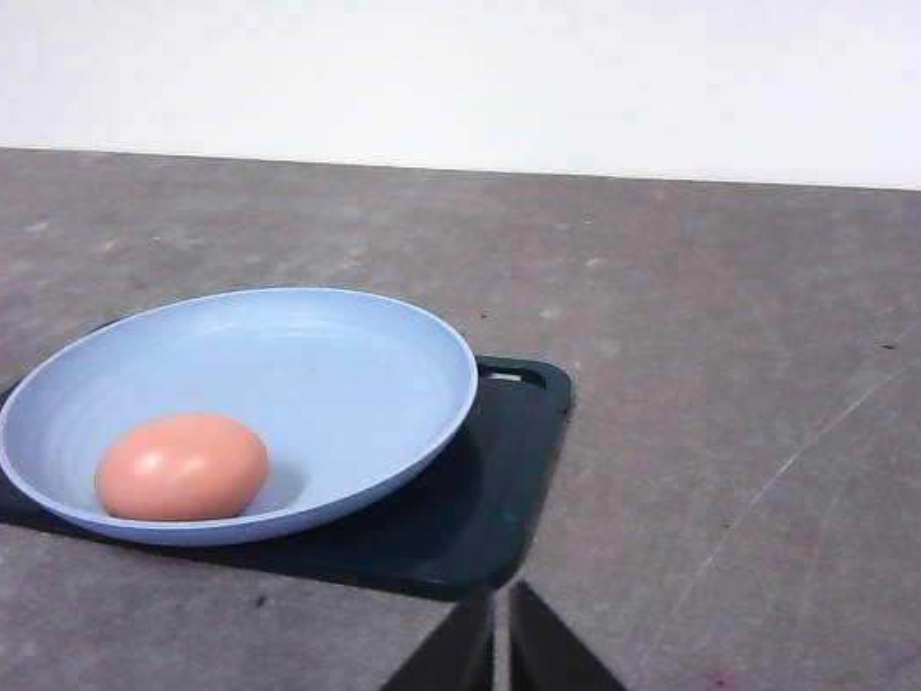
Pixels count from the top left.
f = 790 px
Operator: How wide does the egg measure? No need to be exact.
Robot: 0.04 m
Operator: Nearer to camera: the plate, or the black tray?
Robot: The black tray
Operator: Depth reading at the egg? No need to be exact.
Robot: 0.28 m
